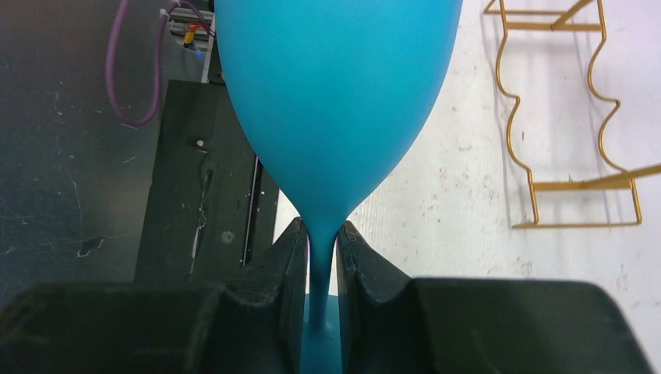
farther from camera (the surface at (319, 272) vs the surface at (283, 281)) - the surface at (319, 272)
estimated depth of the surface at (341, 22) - 9 cm
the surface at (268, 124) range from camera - 10 cm
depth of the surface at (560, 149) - 50 cm
